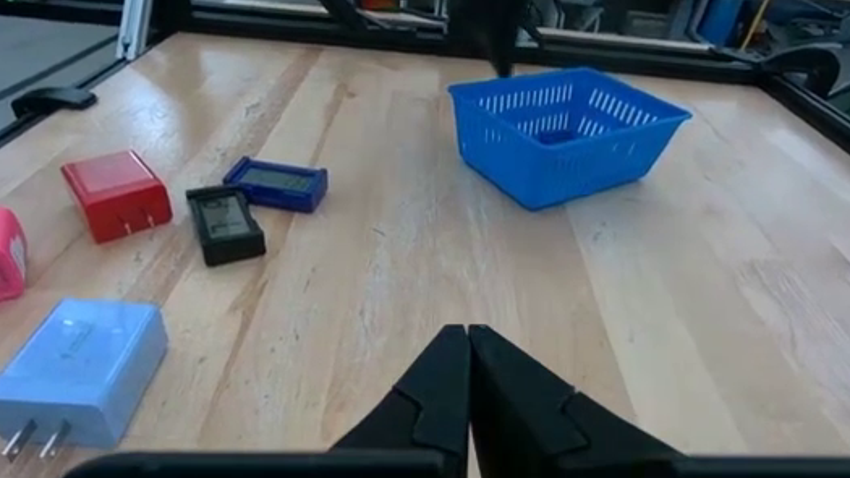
Should the light blue block near (75, 379) go down or up in the frame in order to reach the red charger near (117, 188)? Answer: Up
Is the light blue block near (75, 379) more than 7.7 cm in width? Reply YES or NO. Answer: NO
Look at the red charger near (117, 188). Is the light blue block near (75, 379) farther from the camera than that, or closer? Answer: Closer
